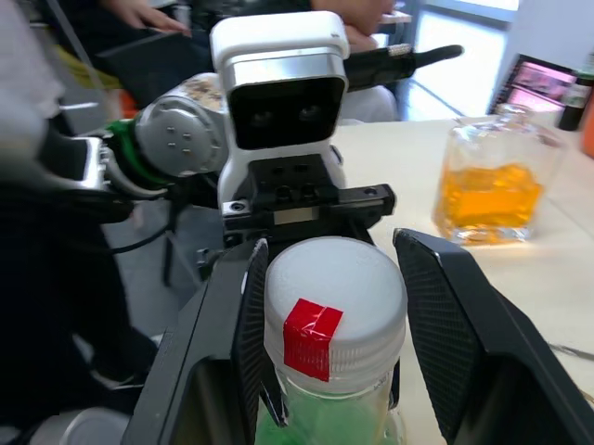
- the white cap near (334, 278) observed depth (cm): 9
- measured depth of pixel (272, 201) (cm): 14
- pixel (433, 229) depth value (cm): 41
